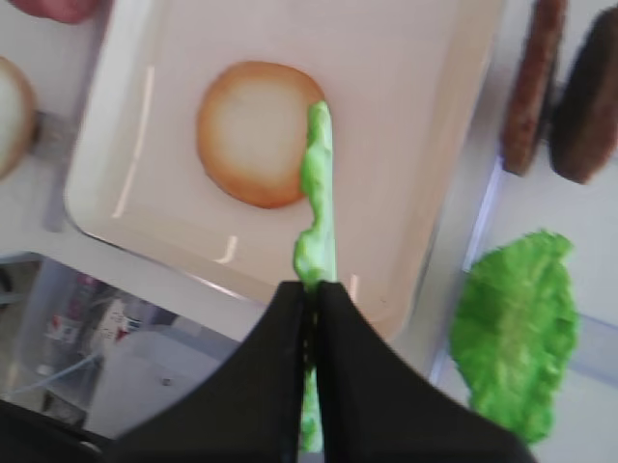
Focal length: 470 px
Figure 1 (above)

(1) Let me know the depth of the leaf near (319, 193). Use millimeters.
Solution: 135
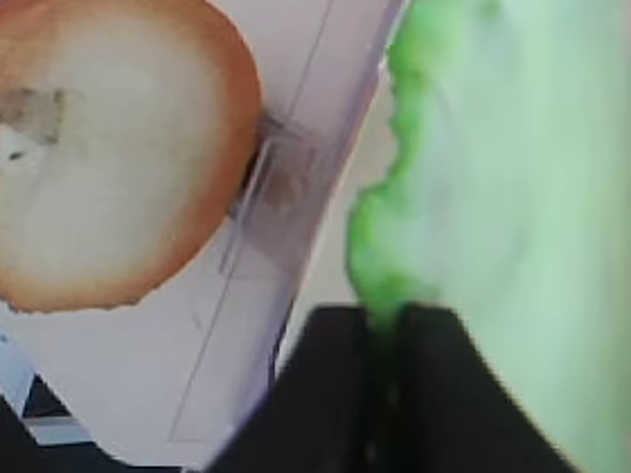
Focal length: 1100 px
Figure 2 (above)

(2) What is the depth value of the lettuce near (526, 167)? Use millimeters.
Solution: 155
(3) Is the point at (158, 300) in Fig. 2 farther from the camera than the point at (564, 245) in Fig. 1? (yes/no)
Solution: yes
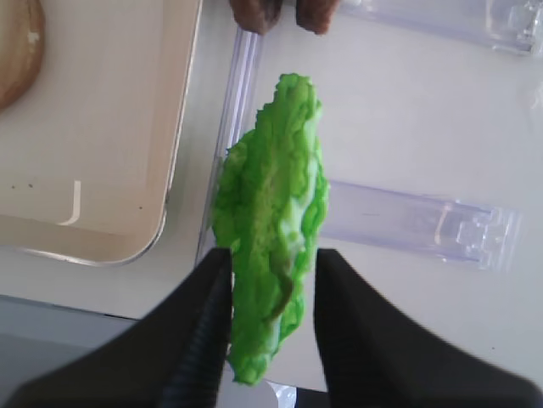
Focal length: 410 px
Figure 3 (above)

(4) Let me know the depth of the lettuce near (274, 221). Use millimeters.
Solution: 121
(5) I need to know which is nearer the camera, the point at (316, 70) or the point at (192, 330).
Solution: point at (192, 330)
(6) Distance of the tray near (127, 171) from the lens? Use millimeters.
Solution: 234
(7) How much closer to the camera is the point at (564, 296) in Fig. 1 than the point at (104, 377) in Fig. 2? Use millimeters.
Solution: 152
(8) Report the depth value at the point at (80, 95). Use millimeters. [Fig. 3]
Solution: 228
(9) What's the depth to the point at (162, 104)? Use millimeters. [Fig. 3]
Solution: 229
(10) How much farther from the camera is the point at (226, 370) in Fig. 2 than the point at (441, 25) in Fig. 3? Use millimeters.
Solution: 99
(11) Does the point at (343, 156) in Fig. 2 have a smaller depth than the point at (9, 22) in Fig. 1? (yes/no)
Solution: yes
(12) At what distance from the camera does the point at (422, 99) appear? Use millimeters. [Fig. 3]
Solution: 239
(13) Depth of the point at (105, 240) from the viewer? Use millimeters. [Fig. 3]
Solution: 231
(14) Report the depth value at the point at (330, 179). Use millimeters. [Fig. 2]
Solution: 302
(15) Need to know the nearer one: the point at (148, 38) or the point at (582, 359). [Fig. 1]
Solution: point at (582, 359)
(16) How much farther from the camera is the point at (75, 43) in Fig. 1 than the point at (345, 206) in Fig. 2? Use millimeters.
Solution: 90
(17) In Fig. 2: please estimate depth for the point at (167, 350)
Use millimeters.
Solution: 353
